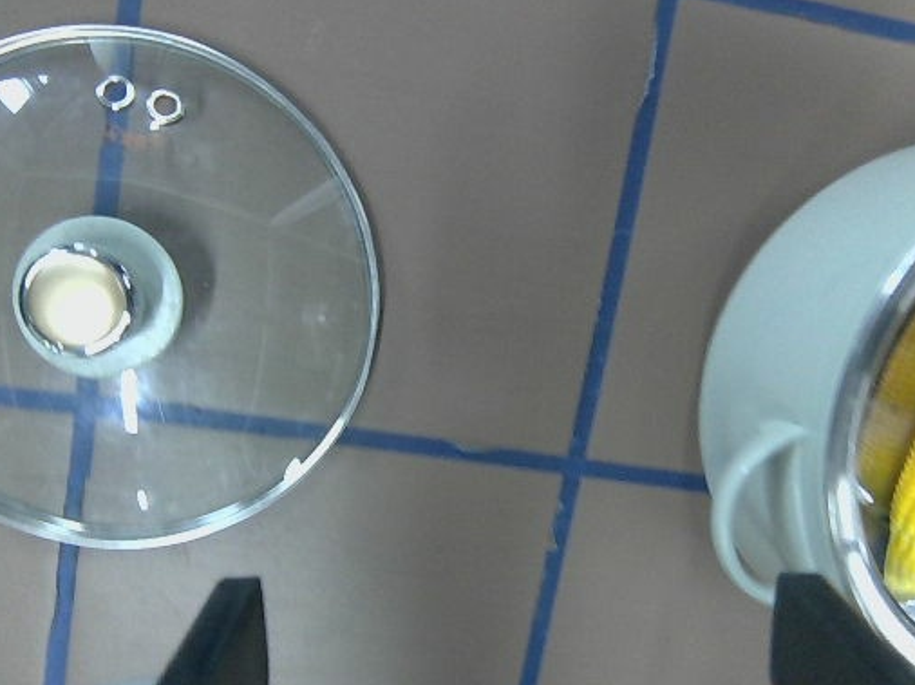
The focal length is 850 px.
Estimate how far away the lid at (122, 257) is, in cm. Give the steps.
Real span ≈ 23.9 cm
Endpoints: (122, 26), (122, 548)
Span in pixels = 548 - 26 = 522 px
Distance = focal length * real span / span in pixels = 850 * 23.9 / 522 = 38.9 cm
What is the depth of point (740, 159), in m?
0.409
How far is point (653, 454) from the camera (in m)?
0.432
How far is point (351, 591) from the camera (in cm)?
42.7
